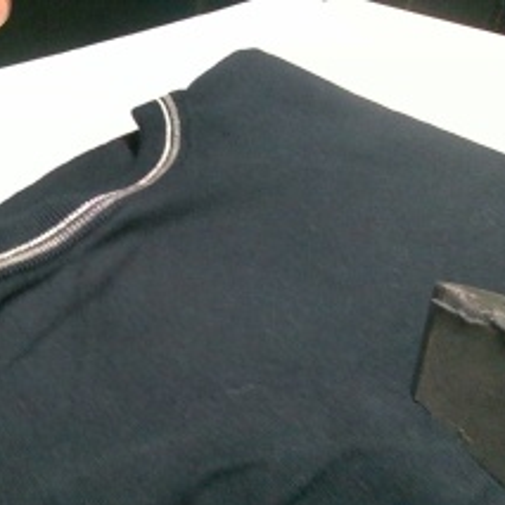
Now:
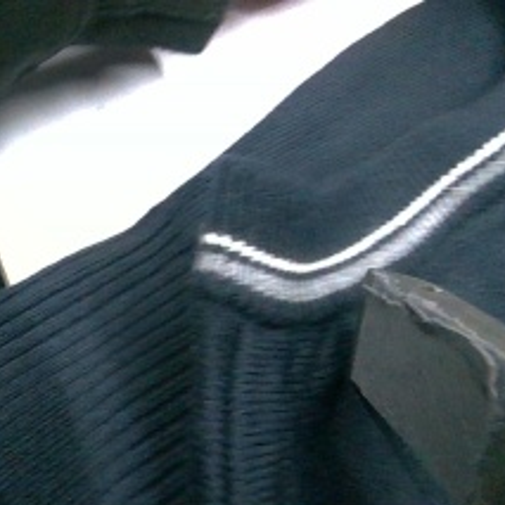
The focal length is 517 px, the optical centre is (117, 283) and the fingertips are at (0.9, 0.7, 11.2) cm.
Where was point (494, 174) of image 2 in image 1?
[86, 220]
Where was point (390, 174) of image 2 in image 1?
[30, 222]
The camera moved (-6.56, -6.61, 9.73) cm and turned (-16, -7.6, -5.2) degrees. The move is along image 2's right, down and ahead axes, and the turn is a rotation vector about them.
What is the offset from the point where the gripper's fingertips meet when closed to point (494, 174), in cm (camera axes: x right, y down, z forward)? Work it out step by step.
Match in image 1: (86, 220)
Lens distortion: small
Corrected for the turn = (86, 220) rotated by (16, 7.6, 5.2) degrees = (169, 64)
Parallax in x = 169 - 494 = -325 px
Pixels from centre = 169 - 117 = 52 px
Depth = (focal length × move right - pixels from centre × move ahead) / parallax = (517 × (-6.56) - 52 × 9.73) / (-325) = (-3391.52 - 505.96) / (-325) = -3897.48 / (-325) = 12.0 cm
Right of the camera = (x - centre x) × depth / focal length = (494 - 117) × 12.0 / 517 = 8.8 cm
Down from the camera = (y - centre y) × depth / focal length = (174 - 283) × 12.0 / 517 = -2.5 cm
Offset = (right, down, depth) - fingertips = (8.8, -2.5, 12.0) - (0.9, 0.7, 11.2) = (7.9, -3.2, 0.8) cm
Between the fingers? no
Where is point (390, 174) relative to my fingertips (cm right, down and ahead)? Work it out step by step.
Match in image 1: (30, 222)
Lens distortion: small
Corrected for the turn = (30, 222) rotated by (16, 7.6, 5.2) degrees = (109, 63)
Parallax in x = 109 - 390 = -281 px
Pixels from centre = 109 - 117 = -8 px
Depth = (focal length × move right - pixels from centre × move ahead) / parallax = (517 × (-6.56) - (-8) × 9.73) / (-281) = (-3391.52 - (-77.84)) / (-281) = -3313.68 / (-281) = 11.8 cm
Right of the camera = (x - centre x) × depth / focal length = (390 - 117) × 11.8 / 517 = 6.2 cm
Down from the camera = (y - centre y) × depth / focal length = (174 - 283) × 11.8 / 517 = -2.5 cm
Offset = (right, down, depth) - fingertips = (6.2, -2.5, 11.8) - (0.9, 0.7, 11.2) = (5.3, -3.2, 0.6) cm
Between the fingers? no
